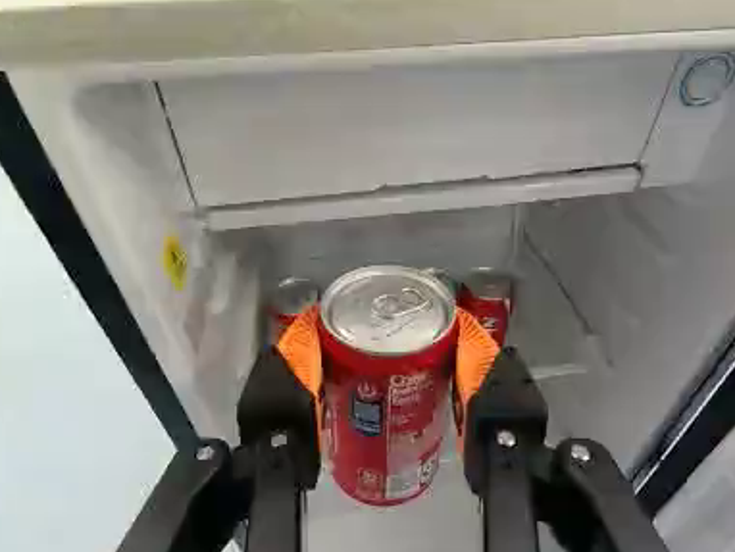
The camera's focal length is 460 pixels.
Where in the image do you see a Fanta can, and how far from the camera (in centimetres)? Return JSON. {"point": null, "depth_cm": null}
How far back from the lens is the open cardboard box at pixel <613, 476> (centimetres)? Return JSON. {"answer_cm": null}
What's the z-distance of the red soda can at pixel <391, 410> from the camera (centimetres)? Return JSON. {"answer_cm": 18.0}
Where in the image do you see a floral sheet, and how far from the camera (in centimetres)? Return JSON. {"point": null, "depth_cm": null}
